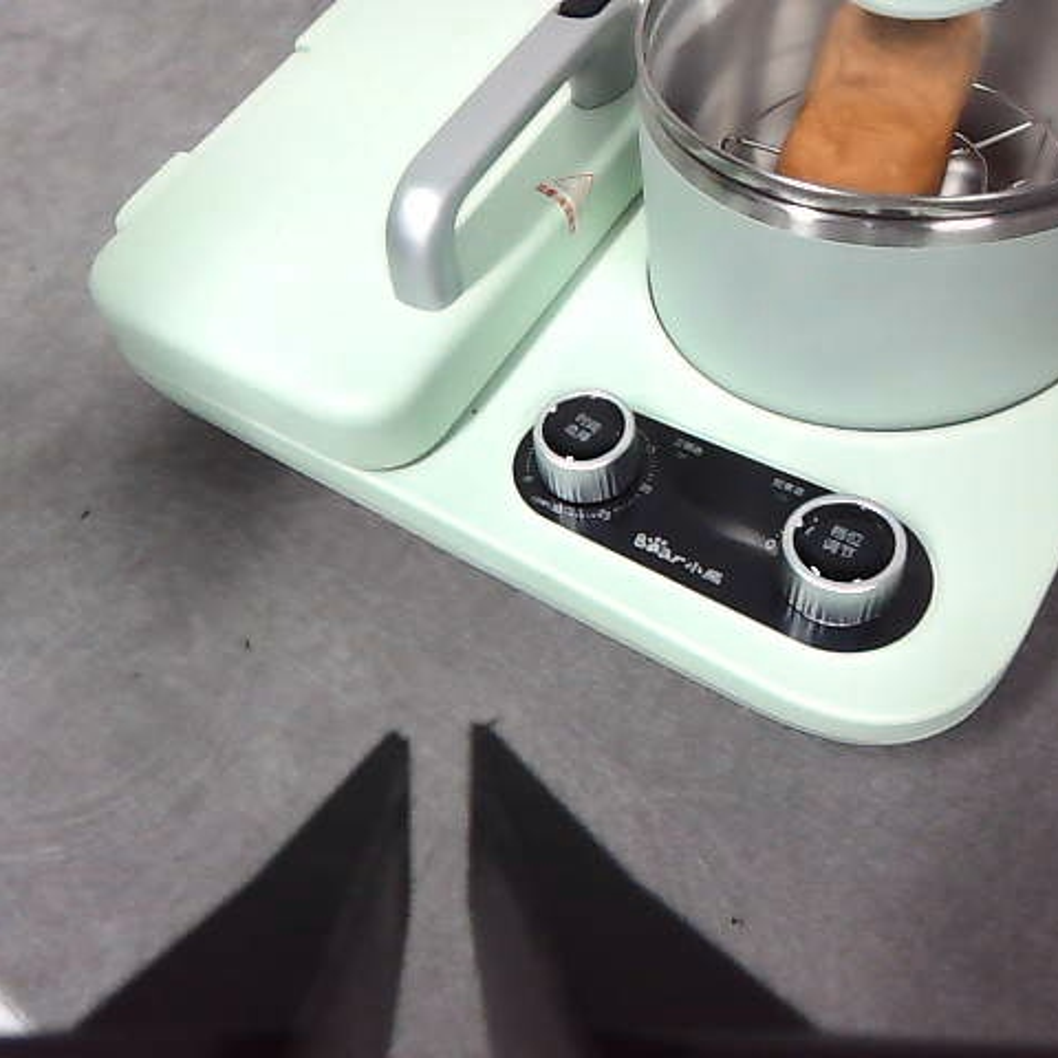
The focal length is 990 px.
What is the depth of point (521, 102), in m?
0.328
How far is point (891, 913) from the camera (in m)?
0.294
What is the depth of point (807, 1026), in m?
0.067
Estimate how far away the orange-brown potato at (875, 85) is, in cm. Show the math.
Physical span ≈ 4.3 cm
Opposite edges: (814, 66), (960, 111)
Apparent span = √((960 − 814)² + (111 − 66)²) = 153 px
Depth = focal length × physical span / apparent span = 990 × 4.3 / 153 = 27.8 cm
